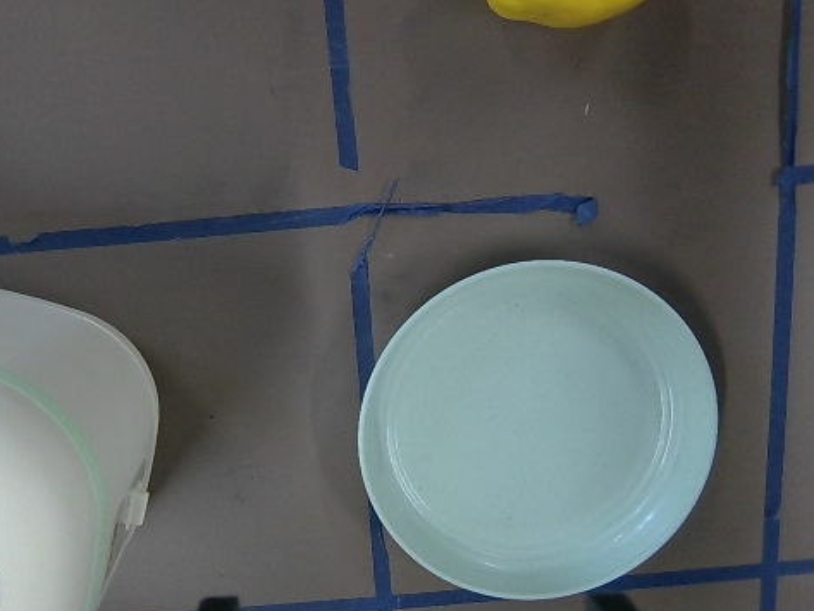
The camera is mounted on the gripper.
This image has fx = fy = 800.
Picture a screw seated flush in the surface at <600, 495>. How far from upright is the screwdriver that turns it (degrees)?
4
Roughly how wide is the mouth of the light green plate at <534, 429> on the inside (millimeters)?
189
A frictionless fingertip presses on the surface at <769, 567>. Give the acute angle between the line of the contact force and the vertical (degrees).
0
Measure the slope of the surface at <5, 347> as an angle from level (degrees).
86
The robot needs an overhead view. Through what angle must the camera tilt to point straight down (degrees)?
13
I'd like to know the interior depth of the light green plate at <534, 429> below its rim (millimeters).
16
